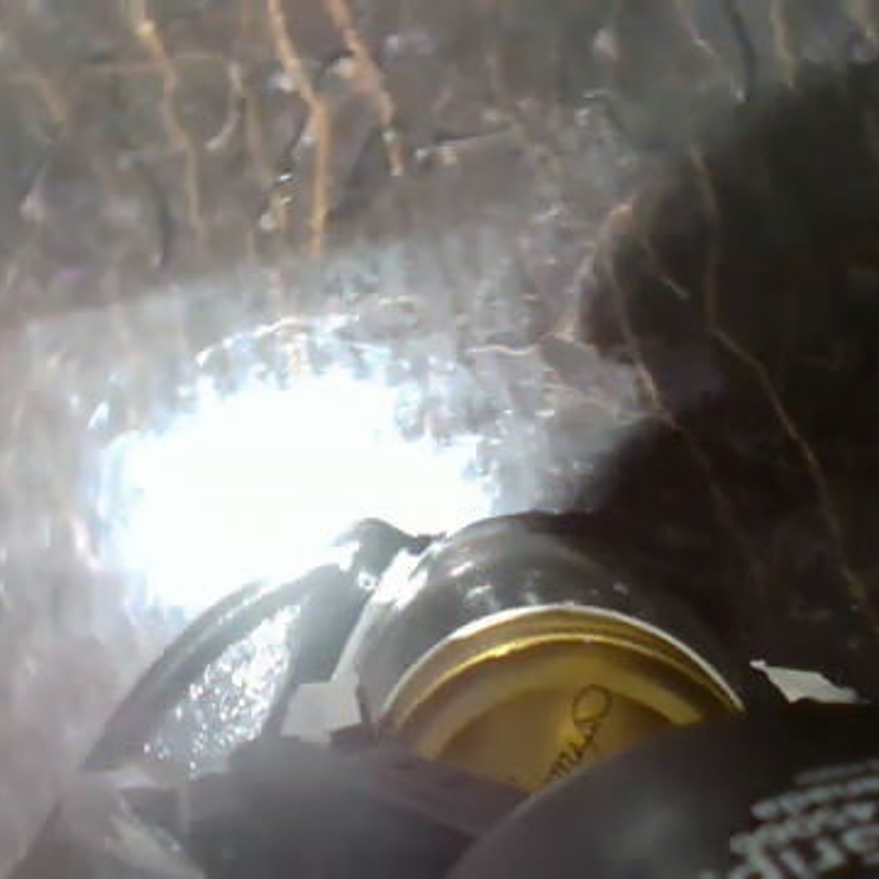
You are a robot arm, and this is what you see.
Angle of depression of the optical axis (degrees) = 89°
